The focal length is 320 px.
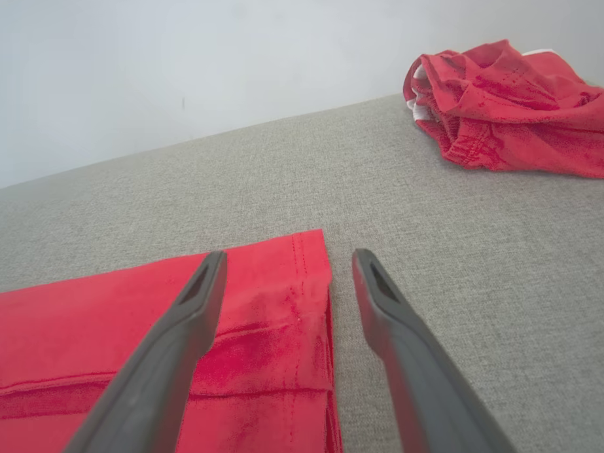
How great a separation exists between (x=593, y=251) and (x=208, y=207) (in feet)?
0.782

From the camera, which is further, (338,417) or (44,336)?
(44,336)

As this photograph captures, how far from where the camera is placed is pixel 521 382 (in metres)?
0.122

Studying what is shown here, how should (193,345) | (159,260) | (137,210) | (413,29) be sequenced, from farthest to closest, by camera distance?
(413,29) > (137,210) > (159,260) > (193,345)

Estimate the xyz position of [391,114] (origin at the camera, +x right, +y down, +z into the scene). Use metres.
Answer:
(0.088, -0.109, 0.324)

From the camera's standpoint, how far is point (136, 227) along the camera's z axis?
244mm

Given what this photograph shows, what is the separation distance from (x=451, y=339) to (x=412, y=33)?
0.470 m

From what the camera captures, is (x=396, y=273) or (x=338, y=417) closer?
(x=338, y=417)

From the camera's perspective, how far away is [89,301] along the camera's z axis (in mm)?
180

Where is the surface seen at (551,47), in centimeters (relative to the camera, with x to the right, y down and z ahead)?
(36.6, -26.3, 47.8)

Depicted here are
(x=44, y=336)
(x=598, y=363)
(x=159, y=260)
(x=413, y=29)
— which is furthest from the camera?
(x=413, y=29)

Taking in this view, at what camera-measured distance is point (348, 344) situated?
0.148 meters

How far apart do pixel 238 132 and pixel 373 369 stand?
313 millimetres

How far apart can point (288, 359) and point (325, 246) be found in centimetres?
7.6

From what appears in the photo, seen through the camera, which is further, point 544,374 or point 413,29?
point 413,29

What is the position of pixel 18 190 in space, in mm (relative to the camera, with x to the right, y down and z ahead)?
(-336, -44, 374)

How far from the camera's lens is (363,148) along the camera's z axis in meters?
0.275

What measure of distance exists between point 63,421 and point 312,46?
1.647ft

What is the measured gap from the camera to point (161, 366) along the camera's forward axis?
67 millimetres

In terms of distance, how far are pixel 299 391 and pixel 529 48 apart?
58.5 cm

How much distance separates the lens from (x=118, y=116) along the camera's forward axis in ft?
1.730

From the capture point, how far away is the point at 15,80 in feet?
1.603

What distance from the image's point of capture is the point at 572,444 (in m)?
0.105
